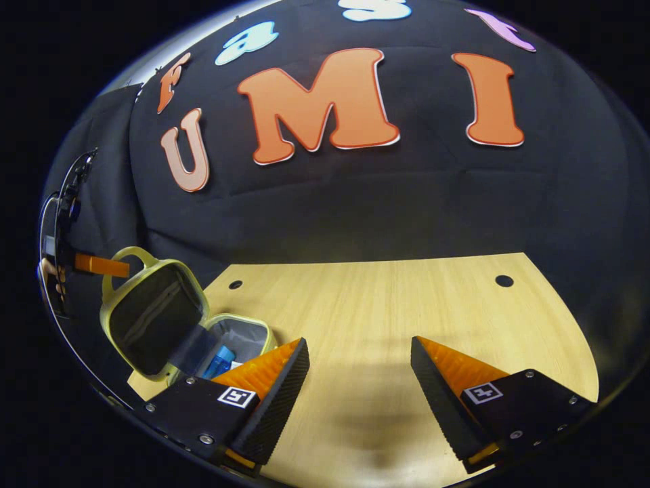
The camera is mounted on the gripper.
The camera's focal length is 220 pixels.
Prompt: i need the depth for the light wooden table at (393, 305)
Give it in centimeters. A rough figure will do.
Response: 49 cm

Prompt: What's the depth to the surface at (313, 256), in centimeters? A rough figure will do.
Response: 70 cm

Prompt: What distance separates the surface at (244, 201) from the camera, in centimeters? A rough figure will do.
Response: 63 cm

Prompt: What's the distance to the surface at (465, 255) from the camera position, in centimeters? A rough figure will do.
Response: 56 cm

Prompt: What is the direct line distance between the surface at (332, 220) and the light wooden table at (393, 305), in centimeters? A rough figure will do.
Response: 30 cm

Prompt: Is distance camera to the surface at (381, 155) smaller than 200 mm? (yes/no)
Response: No

